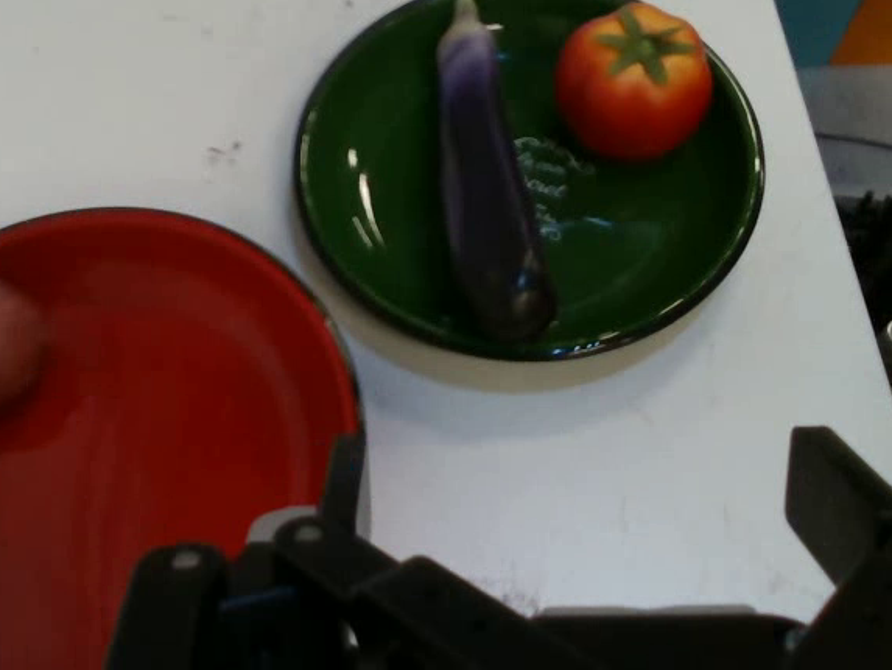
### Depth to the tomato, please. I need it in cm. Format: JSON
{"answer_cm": 44.0}

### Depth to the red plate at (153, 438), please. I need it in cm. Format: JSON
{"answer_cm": 42.8}

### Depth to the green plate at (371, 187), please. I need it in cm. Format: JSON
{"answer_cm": 48.8}

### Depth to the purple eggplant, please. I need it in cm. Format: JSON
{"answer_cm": 43.0}

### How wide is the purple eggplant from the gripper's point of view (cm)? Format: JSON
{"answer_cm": 3.6}

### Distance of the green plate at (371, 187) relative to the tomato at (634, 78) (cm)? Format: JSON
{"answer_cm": 14.0}

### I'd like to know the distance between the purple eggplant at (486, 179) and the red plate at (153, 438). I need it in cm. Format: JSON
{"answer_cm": 19.2}

